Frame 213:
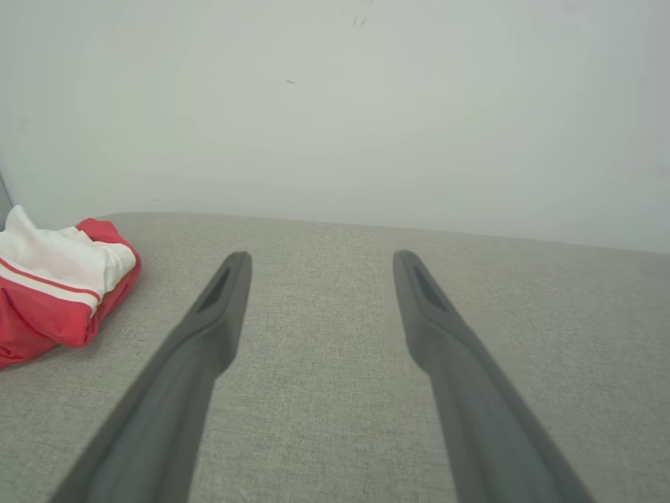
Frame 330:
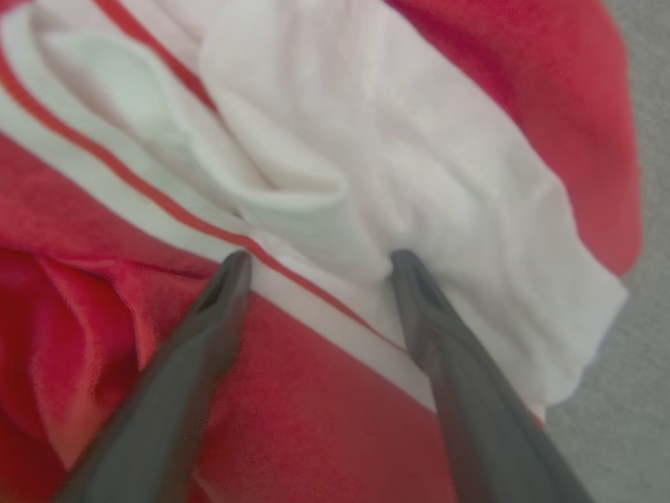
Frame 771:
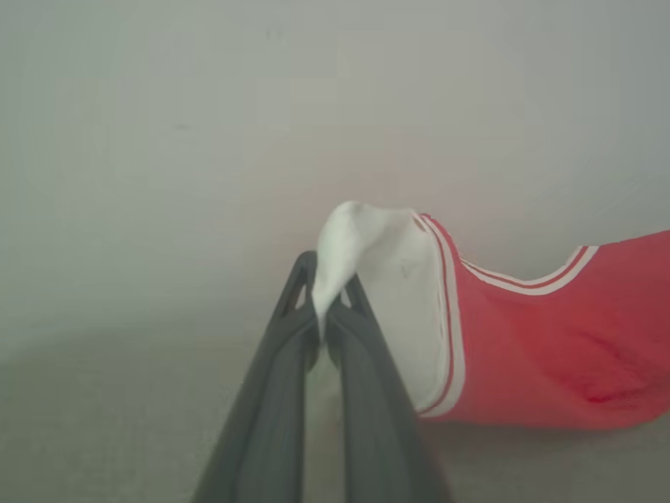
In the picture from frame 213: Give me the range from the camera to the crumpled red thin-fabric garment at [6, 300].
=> about 22.9 centimetres
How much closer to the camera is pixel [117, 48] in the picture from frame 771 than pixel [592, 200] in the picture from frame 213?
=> 28.9 centimetres
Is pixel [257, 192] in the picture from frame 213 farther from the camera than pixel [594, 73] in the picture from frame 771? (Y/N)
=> Y
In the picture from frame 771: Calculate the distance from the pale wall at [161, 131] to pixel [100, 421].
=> about 28.2 centimetres
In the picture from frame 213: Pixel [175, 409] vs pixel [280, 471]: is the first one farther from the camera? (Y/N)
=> N
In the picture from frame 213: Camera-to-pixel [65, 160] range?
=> about 67.6 centimetres
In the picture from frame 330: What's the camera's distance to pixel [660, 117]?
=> about 11.2 centimetres
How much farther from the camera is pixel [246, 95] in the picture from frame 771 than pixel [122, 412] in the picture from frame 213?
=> 31.0 centimetres
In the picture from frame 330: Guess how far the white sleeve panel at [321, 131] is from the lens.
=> about 10.5 centimetres
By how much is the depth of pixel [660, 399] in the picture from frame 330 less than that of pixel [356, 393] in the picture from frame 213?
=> 12.8 centimetres
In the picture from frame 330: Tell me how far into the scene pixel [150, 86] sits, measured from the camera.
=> about 9.8 centimetres
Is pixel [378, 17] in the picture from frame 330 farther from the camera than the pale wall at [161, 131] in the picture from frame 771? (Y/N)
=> N
